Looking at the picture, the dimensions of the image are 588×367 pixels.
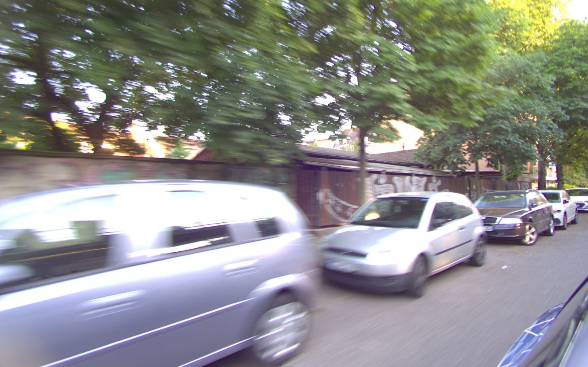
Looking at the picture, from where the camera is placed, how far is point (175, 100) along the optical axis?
521 centimetres

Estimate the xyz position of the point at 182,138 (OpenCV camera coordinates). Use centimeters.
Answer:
(-198, -74, 557)

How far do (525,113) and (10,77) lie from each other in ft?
58.2

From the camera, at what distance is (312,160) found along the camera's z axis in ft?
29.4

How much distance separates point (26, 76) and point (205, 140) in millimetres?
2791

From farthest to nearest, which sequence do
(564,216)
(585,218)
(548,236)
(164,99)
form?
(585,218) → (564,216) → (548,236) → (164,99)

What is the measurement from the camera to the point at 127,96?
16.3 ft

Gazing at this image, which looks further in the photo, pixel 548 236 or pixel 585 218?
pixel 585 218

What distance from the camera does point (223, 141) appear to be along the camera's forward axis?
560cm

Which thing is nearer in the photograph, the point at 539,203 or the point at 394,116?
the point at 394,116

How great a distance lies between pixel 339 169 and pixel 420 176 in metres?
5.35

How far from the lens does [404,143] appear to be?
3134 cm

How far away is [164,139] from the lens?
34.8ft

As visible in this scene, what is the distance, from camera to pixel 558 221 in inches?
428

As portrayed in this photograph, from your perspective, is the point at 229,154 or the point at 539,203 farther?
the point at 539,203

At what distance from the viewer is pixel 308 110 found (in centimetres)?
579

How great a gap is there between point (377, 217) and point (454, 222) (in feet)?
4.03

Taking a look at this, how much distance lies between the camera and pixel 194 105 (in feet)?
17.9

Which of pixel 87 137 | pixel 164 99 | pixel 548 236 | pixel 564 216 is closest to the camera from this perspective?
pixel 164 99

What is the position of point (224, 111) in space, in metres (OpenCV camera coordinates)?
(-1.01, -1.03, 4.71)

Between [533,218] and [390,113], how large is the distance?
15.6 ft

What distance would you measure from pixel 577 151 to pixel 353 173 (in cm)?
3695

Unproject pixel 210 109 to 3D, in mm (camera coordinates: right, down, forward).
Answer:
(-1309, -1126, 5016)
